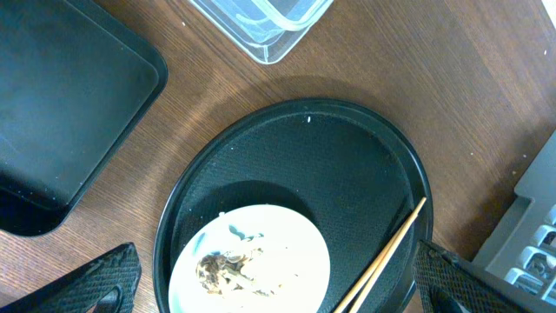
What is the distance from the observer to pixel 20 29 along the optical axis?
0.780ft

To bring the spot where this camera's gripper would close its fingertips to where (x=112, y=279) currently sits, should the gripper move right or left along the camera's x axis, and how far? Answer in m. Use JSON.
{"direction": "left", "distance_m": 0.047}

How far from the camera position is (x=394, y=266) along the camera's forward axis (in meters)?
0.409

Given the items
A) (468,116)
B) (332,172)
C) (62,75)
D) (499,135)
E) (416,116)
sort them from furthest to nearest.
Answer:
(499,135) → (468,116) → (416,116) → (332,172) → (62,75)

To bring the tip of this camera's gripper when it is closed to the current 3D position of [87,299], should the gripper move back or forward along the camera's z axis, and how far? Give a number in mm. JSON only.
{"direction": "back", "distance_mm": 25}

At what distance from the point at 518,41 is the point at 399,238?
14.16 inches

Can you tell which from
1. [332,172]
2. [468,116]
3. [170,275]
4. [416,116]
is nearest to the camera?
[170,275]

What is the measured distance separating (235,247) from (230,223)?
0.097 feet

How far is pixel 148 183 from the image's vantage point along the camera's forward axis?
0.289m

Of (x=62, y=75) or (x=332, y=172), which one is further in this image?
(x=332, y=172)

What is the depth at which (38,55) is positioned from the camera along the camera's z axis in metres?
0.244

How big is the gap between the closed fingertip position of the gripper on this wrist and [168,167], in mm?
230

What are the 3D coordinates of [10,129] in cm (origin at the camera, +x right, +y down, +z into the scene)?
(-23.7, -2.5, 24.5)

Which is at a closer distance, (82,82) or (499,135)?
(82,82)

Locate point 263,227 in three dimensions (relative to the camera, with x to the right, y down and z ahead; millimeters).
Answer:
(-20, 82, 330)

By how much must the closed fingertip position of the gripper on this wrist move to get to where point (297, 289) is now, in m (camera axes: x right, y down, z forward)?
(0.023, 0.133, 0.260)

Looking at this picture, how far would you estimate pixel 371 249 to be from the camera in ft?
1.284

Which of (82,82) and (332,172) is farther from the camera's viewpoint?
(332,172)

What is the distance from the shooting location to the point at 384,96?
368mm

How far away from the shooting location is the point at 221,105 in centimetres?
30.2

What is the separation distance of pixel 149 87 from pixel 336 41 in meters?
0.215

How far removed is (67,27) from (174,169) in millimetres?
157

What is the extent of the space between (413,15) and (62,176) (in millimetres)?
443

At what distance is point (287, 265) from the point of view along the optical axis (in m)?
0.346

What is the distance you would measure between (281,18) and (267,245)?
0.796 ft

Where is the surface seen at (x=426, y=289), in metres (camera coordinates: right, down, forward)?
(0.046, 0.042, 0.088)

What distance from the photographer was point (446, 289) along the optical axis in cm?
7.8
